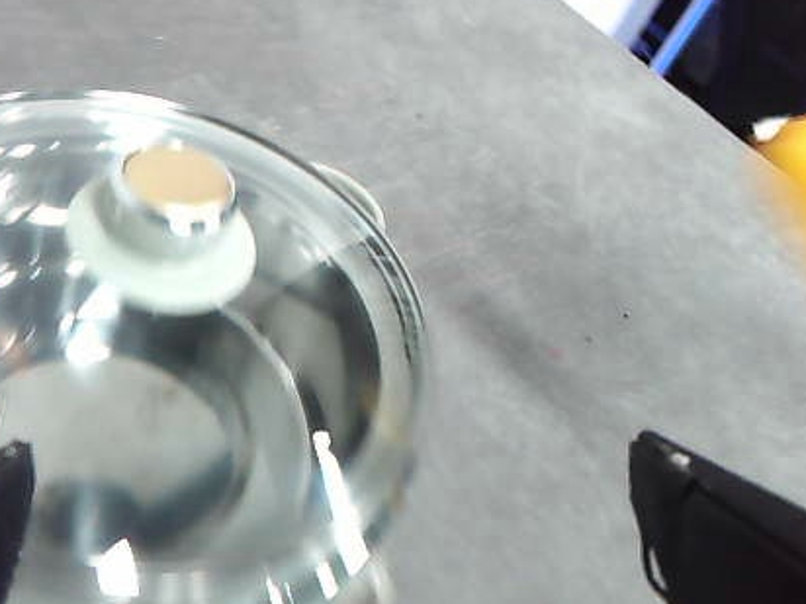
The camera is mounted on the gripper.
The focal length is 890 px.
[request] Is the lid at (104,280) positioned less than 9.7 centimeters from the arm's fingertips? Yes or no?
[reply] no
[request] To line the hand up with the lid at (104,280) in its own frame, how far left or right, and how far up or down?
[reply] left: 7.9 centimeters, down: 3.4 centimeters
